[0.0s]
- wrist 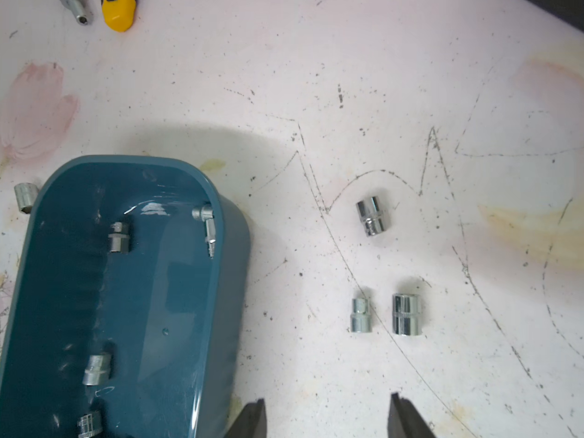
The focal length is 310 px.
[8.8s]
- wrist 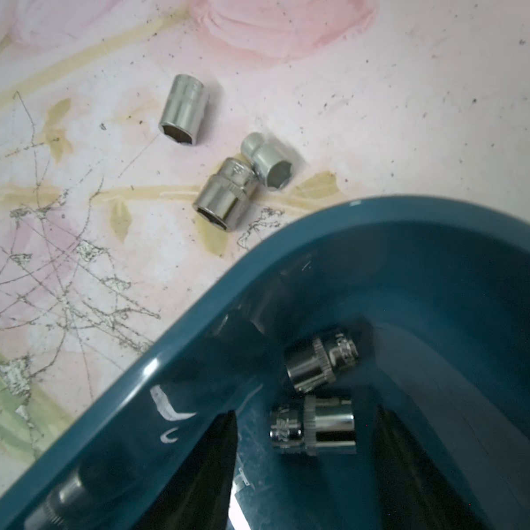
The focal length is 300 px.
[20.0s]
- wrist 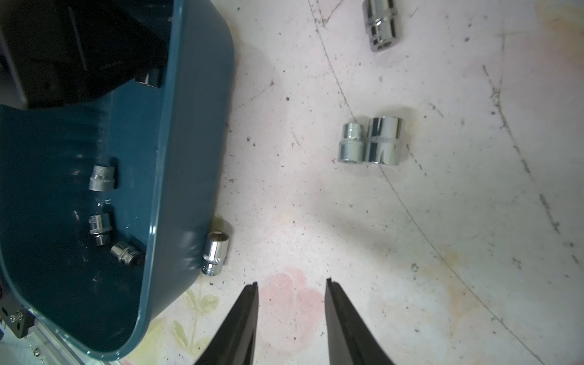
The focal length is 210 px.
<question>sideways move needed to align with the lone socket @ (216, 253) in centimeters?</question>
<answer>Left by 6 centimetres.</answer>
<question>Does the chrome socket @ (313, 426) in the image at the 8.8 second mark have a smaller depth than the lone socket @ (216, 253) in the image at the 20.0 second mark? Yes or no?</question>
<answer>Yes.</answer>
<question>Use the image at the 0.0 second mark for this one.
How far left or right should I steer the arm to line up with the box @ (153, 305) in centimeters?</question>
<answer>Left by 15 centimetres.</answer>
